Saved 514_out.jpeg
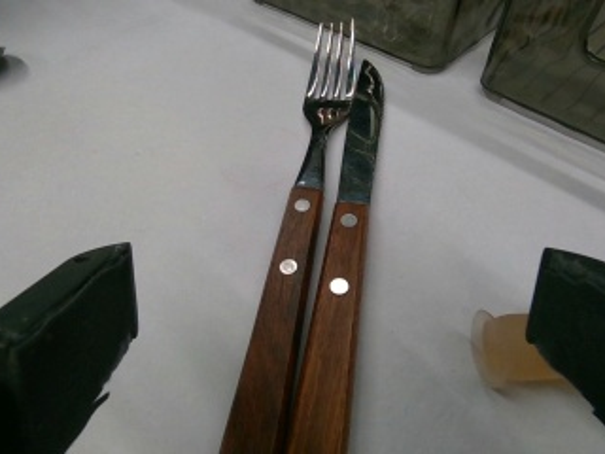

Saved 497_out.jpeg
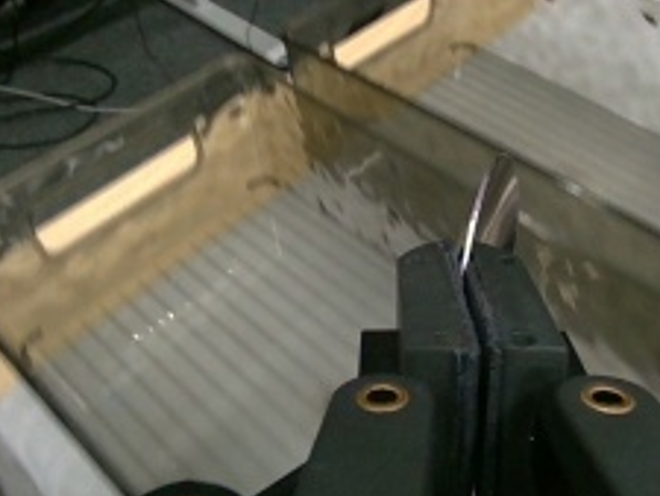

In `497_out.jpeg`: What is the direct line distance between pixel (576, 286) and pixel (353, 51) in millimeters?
193 millimetres
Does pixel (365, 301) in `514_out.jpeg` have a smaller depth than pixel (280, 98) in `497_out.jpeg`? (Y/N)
Y
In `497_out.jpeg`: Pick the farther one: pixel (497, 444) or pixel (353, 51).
pixel (353, 51)
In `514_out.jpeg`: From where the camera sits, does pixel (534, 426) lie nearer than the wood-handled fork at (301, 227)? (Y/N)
Y
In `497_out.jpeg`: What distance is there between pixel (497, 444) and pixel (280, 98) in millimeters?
245 millimetres
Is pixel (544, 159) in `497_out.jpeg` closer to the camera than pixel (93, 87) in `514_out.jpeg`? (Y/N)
N
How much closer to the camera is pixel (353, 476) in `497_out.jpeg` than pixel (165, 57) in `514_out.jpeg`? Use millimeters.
181 millimetres
